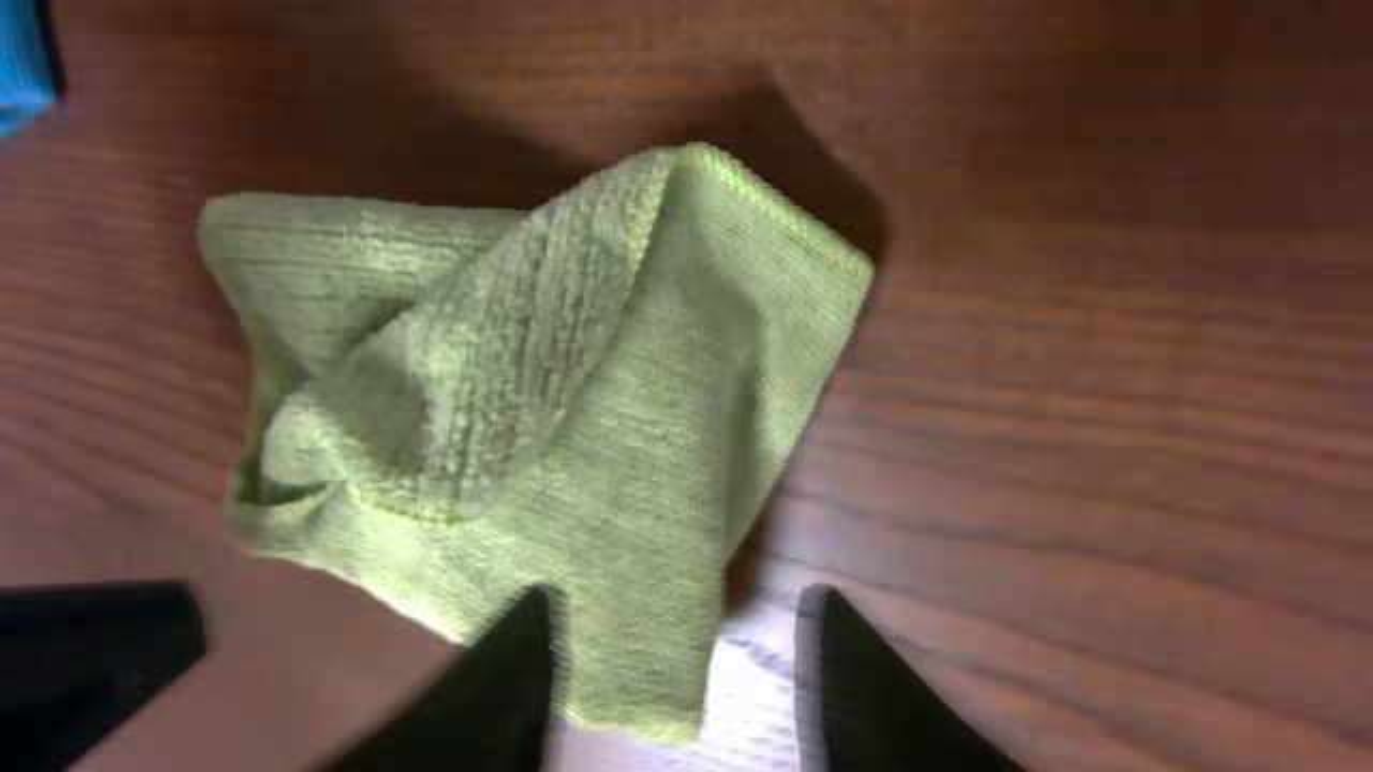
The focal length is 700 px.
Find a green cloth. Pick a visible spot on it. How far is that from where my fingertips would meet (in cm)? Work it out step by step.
Where the fingertips would meet: at (678, 638), depth ~ 9.5 cm
Green cloth: at (541, 372), depth ~ 14.3 cm
Forward = object depth - fingertip depth = 14.3 - 9.5 = 4.8 cm
Right of the fingertips ~ -2.8 cm
Down from the fingertips ~ -3.7 cm
Distance = sqrt(forward**2 + right**2 + down**2) = sqrt(4.8**2 + (-2.8)**2 + (-3.7)**2) = 6.7 cm
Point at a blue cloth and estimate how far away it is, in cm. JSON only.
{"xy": [35, 73], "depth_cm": 23.5}
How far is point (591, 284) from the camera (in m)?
0.140
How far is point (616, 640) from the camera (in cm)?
15.3
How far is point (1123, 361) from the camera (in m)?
0.150
